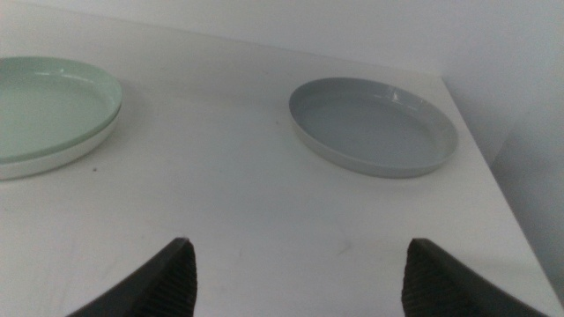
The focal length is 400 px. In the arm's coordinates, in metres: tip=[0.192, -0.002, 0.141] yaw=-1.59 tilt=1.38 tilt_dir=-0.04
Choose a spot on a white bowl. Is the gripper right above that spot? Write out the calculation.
White bowl: at (53, 160)
Where the gripper would land: below the picture
Offset right in the picture ~ -0.182 m
Offset up in the picture ~ 0.193 m
Picture right, in the arm's axes = (cos(yaw), sin(yaw)) = (cos(-1.59), sin(-1.59)) = (-0.019, -1.000)
Picture up, in the arm's axes = (-sin(yaw), cos(yaw)) = (1.000, -0.019)
Move = offset right * picture right + offset up * picture up = -0.182 * (-0.019, -1.000) + 0.193 * (1.000, -0.019) = (0.196, 0.178) m
New position = tip + move = (0.192, -0.002) + (0.196, 0.178) = (0.388, 0.176) m
Length of the move = sqrt(0.196**2 + 0.178**2) = 0.265 m
Lined up (within 0.02 m)? 0.265 >= 0.02, so no
